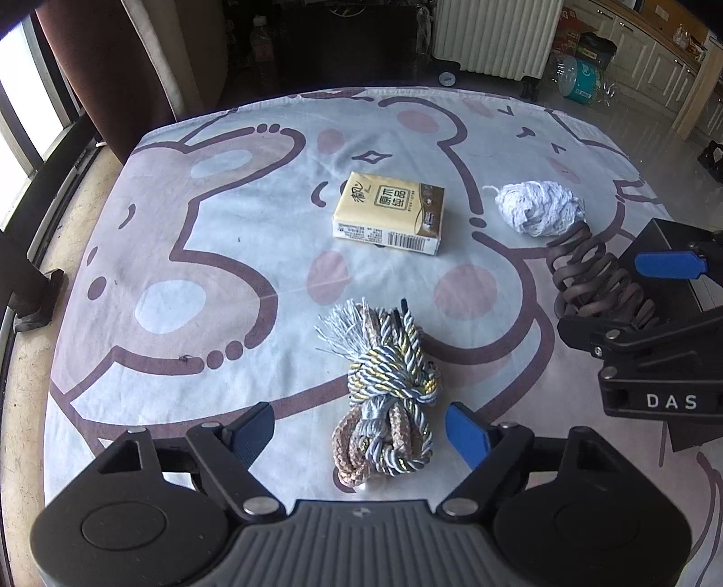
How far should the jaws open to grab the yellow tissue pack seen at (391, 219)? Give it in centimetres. 7.3 centimetres
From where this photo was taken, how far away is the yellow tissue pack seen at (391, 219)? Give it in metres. 0.217 metres
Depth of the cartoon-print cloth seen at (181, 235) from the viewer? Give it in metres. 0.249 metres
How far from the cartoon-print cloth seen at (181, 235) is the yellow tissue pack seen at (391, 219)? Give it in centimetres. 17.5 centimetres
